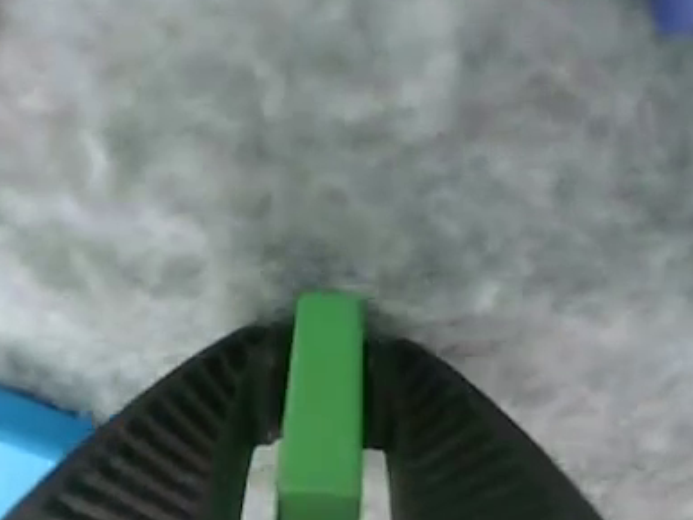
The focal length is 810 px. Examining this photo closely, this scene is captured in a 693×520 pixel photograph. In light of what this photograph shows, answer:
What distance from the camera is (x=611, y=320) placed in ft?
0.374

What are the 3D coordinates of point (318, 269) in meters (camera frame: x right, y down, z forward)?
(-0.004, 0.001, 0.111)

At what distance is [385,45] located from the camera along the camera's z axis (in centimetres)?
9.3

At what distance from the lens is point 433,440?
99 mm

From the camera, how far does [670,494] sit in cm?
13.3

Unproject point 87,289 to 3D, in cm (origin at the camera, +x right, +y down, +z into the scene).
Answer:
(-3.6, 0.4, 11.4)

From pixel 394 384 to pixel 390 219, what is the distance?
22mm

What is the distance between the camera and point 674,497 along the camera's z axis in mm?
133

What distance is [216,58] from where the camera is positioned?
3.70 inches

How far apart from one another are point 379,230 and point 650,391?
0.161 feet

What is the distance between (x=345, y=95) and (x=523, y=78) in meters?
0.021

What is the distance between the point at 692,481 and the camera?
13.1cm

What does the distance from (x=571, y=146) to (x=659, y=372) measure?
4.0 cm

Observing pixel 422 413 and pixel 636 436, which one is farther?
pixel 636 436

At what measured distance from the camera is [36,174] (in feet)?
0.340

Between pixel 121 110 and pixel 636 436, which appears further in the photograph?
pixel 636 436

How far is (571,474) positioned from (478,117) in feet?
0.213

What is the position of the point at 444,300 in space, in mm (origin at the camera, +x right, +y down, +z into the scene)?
(14, 6, 113)

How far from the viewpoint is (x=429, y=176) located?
0.102 meters

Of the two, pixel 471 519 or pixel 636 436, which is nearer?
pixel 471 519
